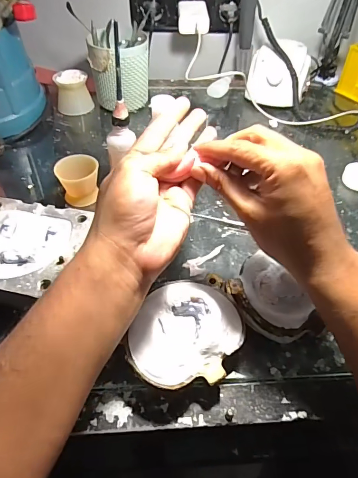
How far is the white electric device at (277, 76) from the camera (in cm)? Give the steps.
Opposite edges: (278, 39), (278, 108)
Actual size: about 12.7 cm
Size in pixels = 108 - 39 = 69 px
Focal length: about 360 px
Distance = focal length * actual size / size in pixels = 360 * 12.7 / 69 = 66.3 cm
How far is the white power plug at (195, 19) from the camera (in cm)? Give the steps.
Opposite edges: (193, 0), (193, 34)
Actual size: about 6.1 cm
Size in pixels = 34 - 0 = 34 px
Distance = focal length * actual size / size in pixels = 360 * 6.1 / 34 = 64.6 cm
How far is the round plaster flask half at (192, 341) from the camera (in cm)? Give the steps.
Opposite edges: (126, 334), (244, 334)
Actual size: about 10.7 cm
Size in pixels = 244 - 126 = 118 px
Distance = focal length * actual size / size in pixels = 360 * 10.7 / 118 = 32.6 cm
